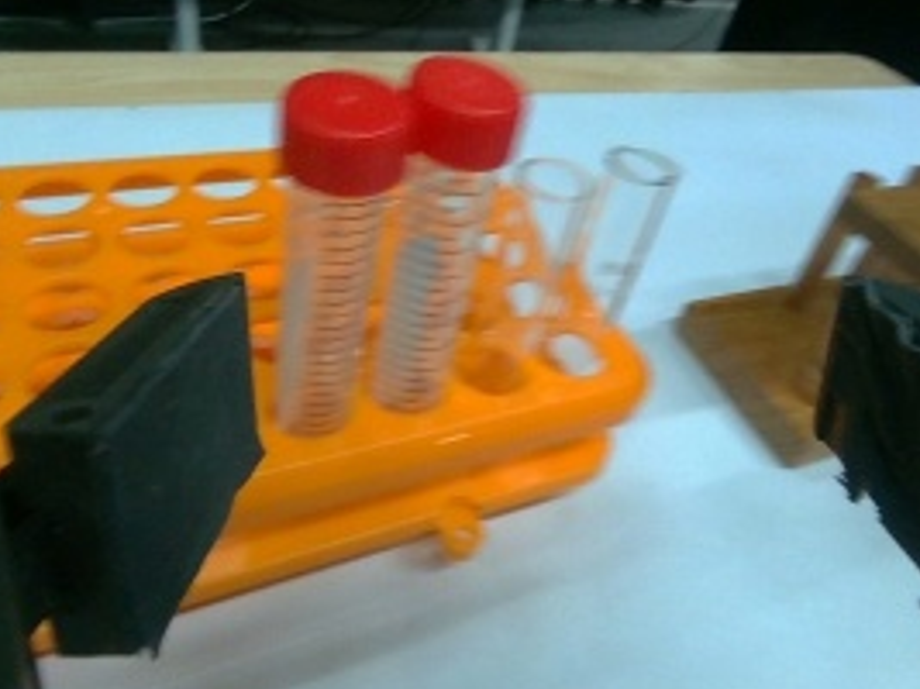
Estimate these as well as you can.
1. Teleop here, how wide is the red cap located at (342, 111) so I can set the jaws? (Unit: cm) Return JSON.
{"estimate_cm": 1.8}
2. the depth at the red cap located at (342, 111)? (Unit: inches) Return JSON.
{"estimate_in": 4.4}
